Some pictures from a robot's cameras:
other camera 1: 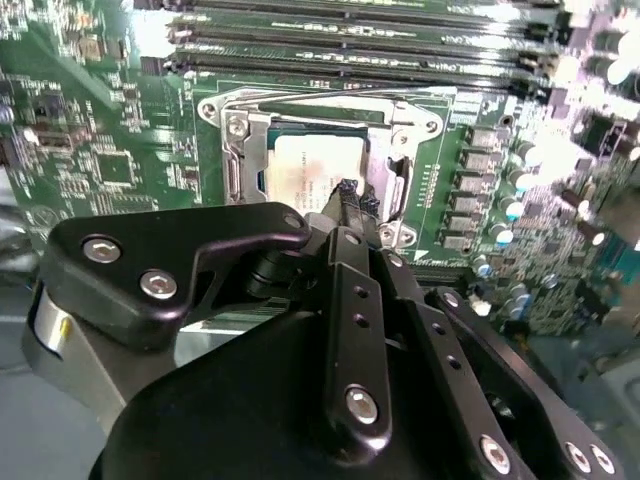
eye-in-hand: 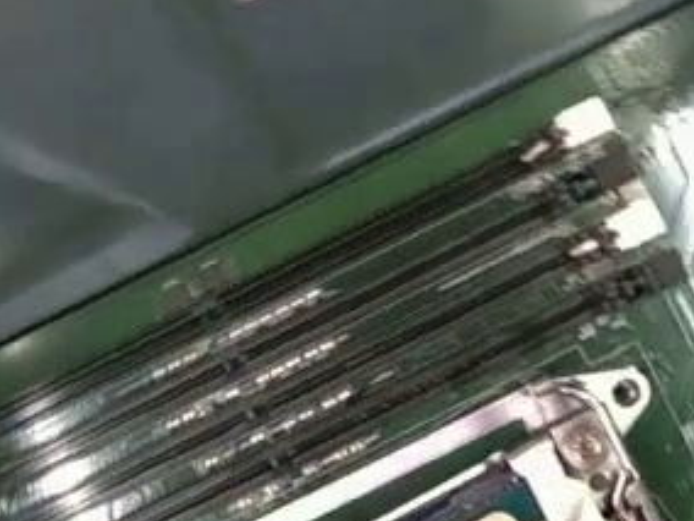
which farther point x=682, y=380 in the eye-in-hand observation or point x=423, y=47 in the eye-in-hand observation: Point x=682, y=380 in the eye-in-hand observation.
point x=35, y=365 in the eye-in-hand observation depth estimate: 0.191 m.
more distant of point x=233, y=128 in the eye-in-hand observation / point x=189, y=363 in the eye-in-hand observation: Point x=189, y=363 in the eye-in-hand observation.
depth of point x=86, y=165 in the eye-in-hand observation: 0.120 m.
